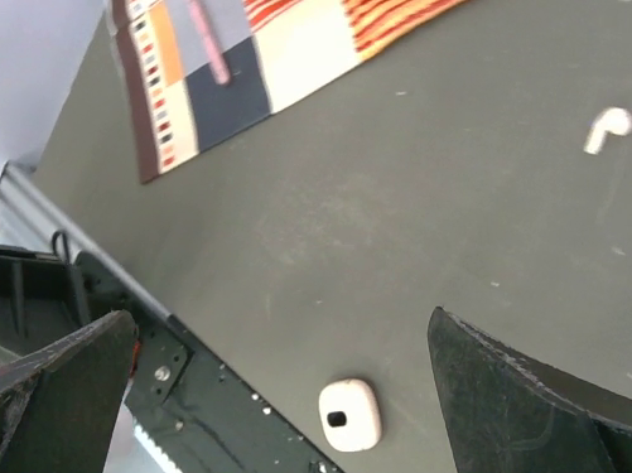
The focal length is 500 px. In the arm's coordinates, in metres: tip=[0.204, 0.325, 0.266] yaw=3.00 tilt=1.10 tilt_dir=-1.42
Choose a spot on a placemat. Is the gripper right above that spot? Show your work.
Placemat: at (289, 38)
Spot straight below the gripper: (450, 326)
Gap right in the image ≈ -0.130 m
Gap up in the image ≈ 0.261 m
Image right, in the arm's axes = (cos(yaw), sin(yaw)) = (cos(3.00), sin(3.00)) = (-0.990, 0.141)
Image up, in the arm's axes = (-sin(yaw), cos(yaw)) = (-0.141, -0.990)
Move = gap right · image right + gap up · image up = -0.130 · (-0.990, 0.141) + 0.261 · (-0.141, -0.990) = (0.092, -0.277) m
Goal = tip + move = (0.204, 0.325) + (0.092, -0.277) = (0.296, 0.048) m
Length of the move = √(0.092² + (-0.277)²) = 0.292 m
Lined up (within 0.02 m)? 0.292 ≥ 0.02, so no
